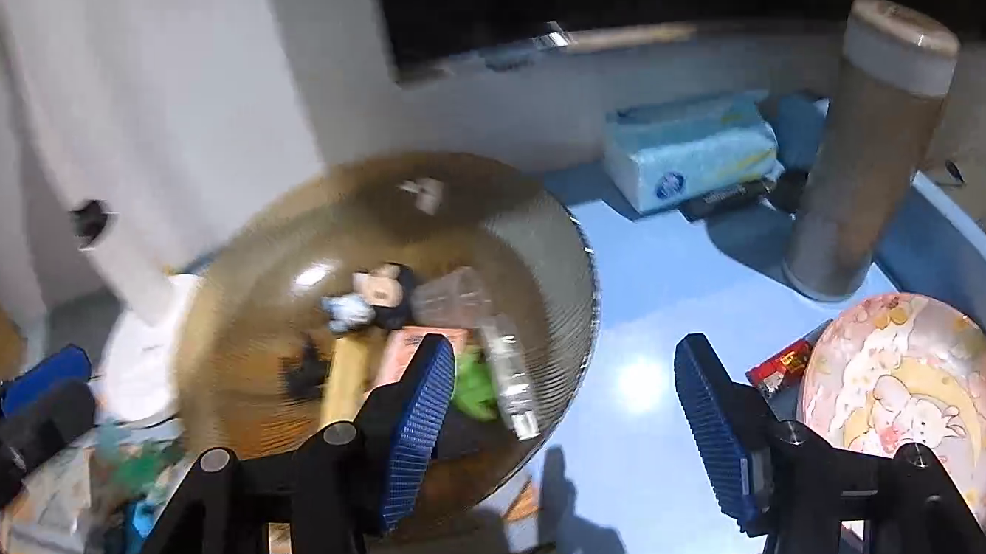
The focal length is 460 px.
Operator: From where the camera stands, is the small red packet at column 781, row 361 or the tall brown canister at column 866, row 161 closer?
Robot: the tall brown canister
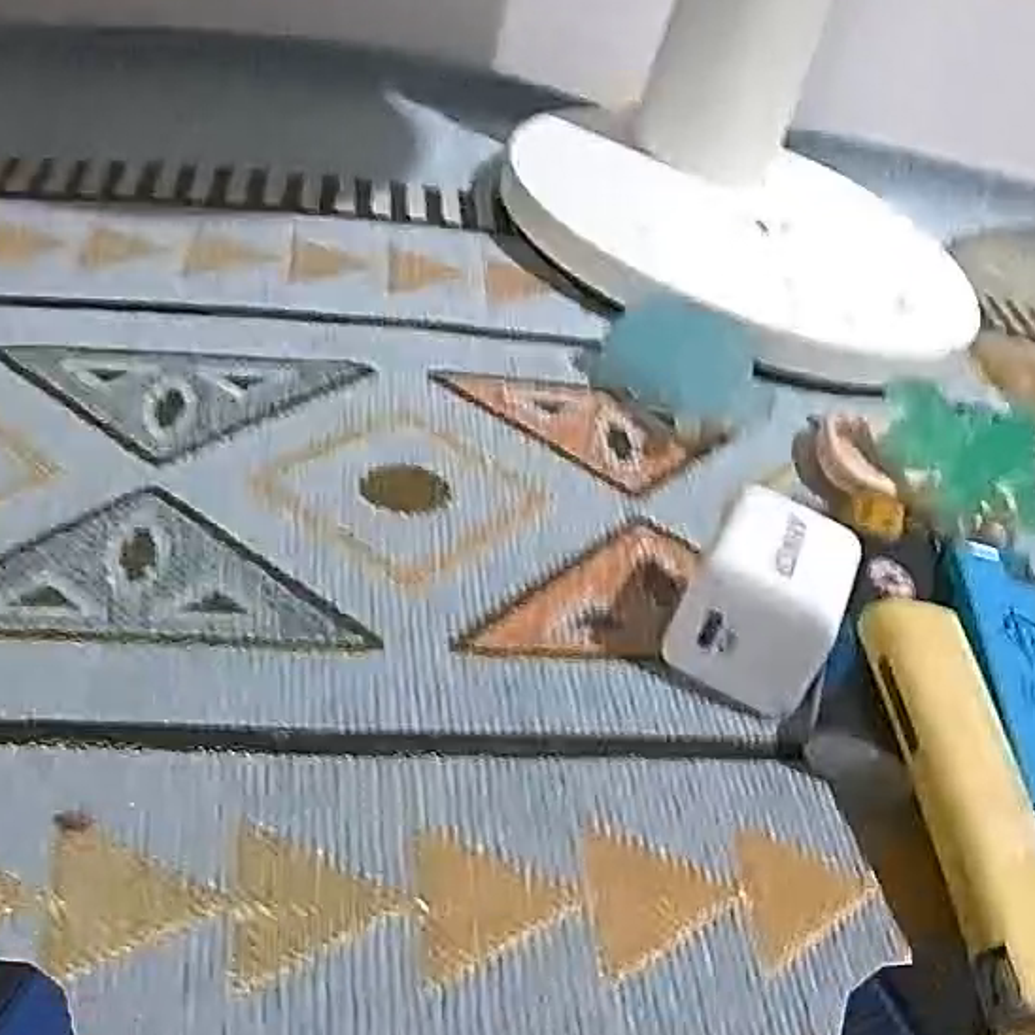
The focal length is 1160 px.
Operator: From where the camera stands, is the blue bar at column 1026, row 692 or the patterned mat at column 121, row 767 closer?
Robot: the patterned mat
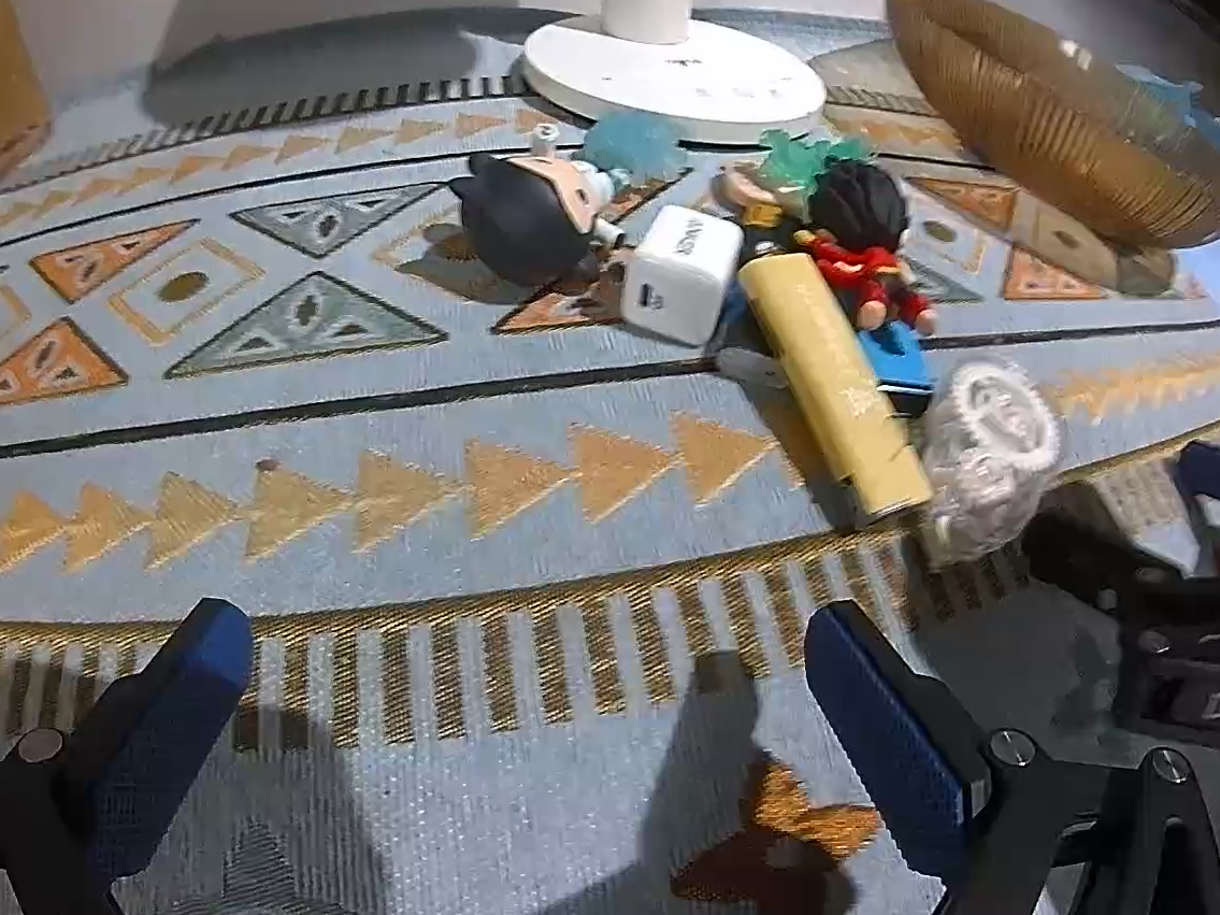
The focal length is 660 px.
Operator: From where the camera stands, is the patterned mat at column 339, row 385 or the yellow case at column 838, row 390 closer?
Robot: the yellow case
